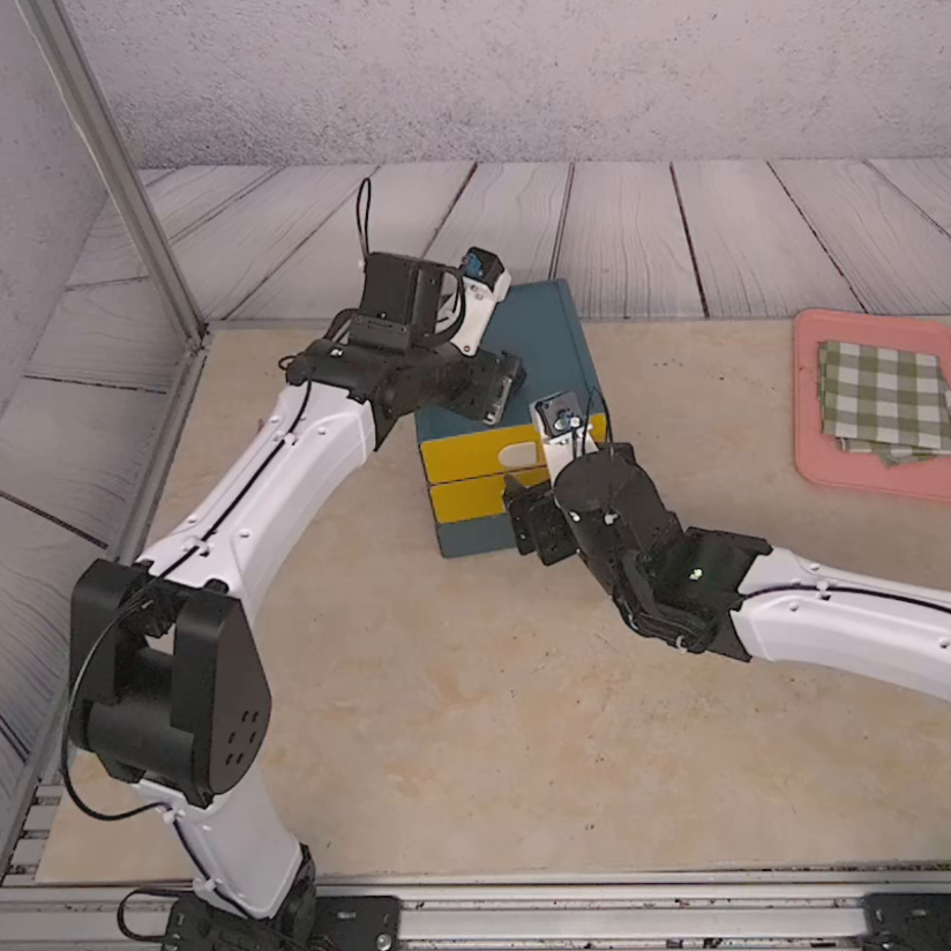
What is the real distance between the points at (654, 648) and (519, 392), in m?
0.315
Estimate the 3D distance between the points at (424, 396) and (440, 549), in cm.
30.5
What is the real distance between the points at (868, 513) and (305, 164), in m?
0.806
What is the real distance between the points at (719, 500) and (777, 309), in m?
0.352
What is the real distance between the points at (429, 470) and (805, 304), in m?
0.656
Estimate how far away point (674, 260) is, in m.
1.197
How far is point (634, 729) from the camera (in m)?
0.872
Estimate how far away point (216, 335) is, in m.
1.253
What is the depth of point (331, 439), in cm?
57.5
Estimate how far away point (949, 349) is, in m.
1.194
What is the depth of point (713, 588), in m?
0.597
